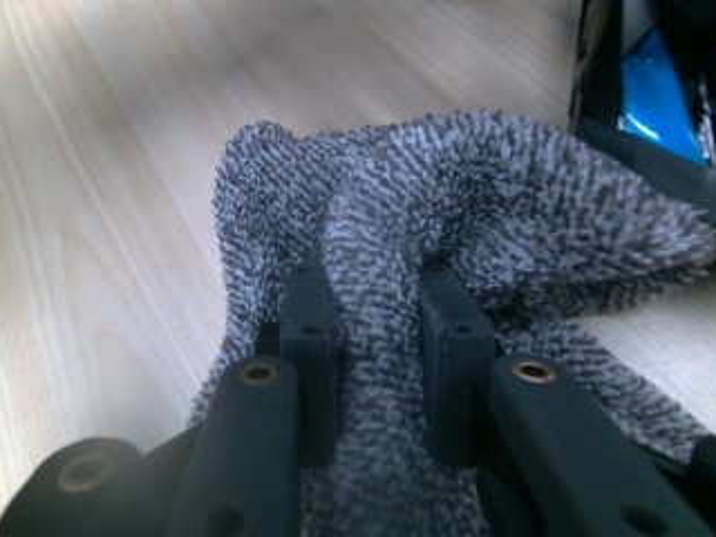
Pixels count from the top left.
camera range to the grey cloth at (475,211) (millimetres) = 92
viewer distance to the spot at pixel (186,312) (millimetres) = 136
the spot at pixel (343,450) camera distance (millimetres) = 76
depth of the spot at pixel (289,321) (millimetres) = 75
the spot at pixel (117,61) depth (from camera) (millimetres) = 179
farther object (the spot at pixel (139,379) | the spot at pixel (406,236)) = spot at pixel (139,379)
